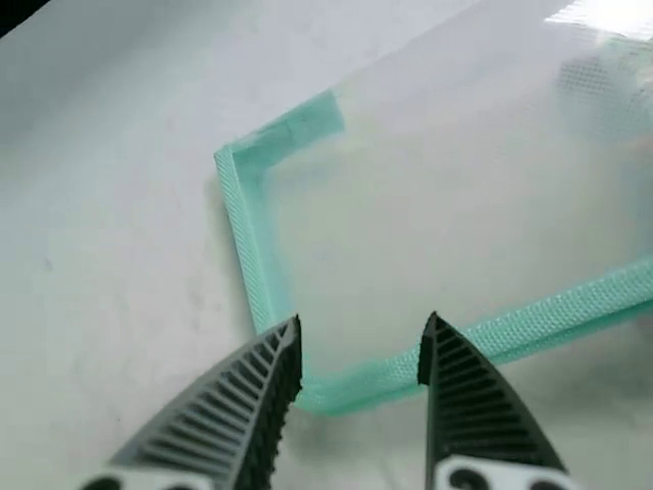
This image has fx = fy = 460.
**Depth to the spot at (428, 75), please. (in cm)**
Roughly 23.2 centimeters from the viewpoint.

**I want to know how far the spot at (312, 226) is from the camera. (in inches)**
It's 8.6 inches away.

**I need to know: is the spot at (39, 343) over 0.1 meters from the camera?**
yes

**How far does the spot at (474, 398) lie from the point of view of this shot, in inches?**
The spot at (474, 398) sits about 3.8 inches away.

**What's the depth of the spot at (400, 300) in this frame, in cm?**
I'd say 19.5 centimeters.

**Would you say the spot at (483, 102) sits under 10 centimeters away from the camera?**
no

